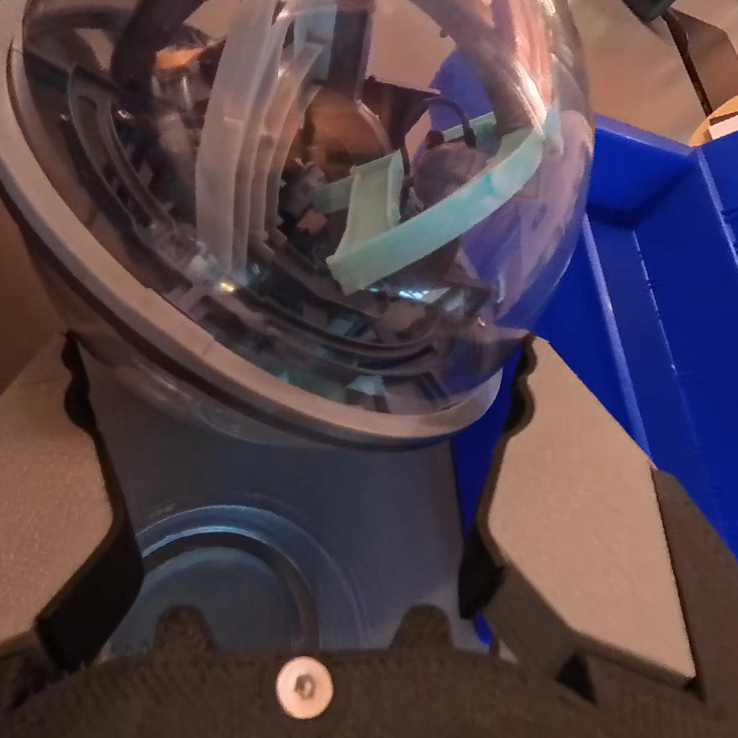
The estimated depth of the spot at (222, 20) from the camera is eight centimetres.
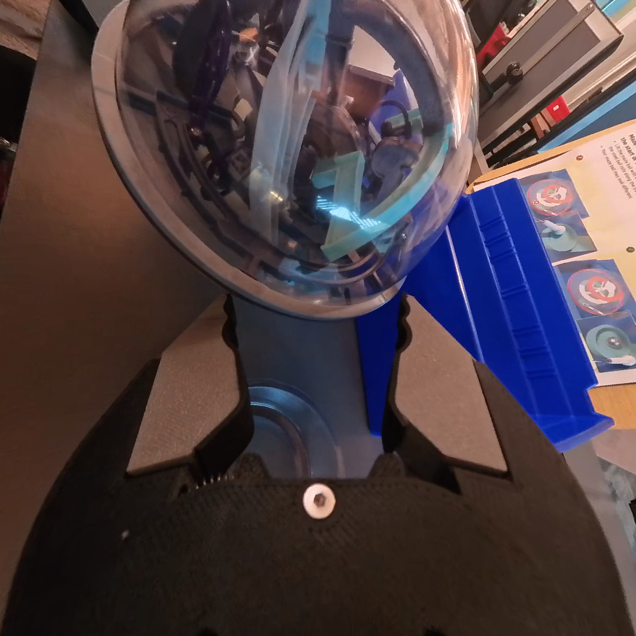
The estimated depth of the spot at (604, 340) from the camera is twenty-eight centimetres.
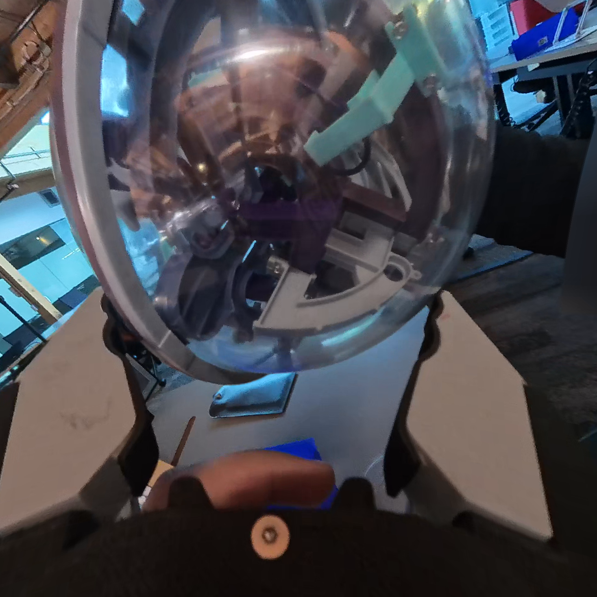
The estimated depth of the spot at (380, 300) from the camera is eleven centimetres.
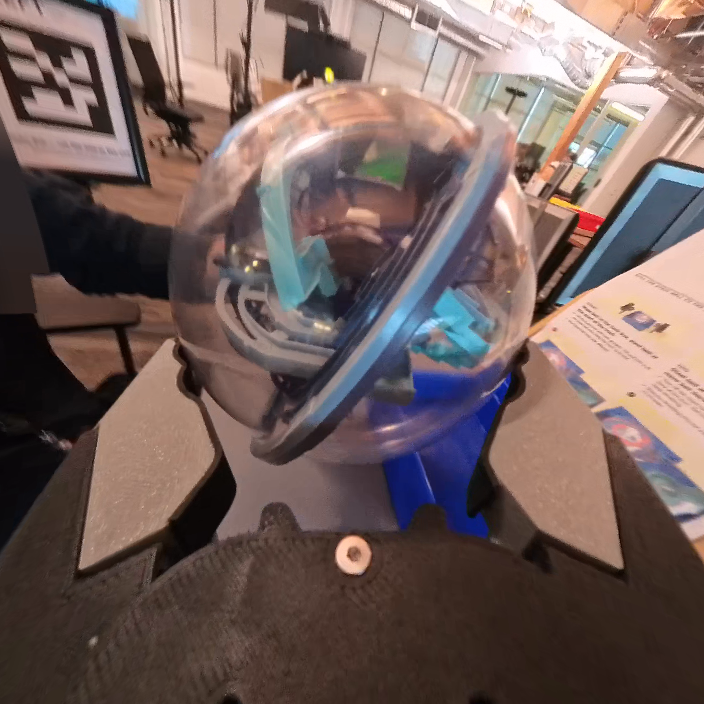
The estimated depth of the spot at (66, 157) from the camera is sixty-two centimetres.
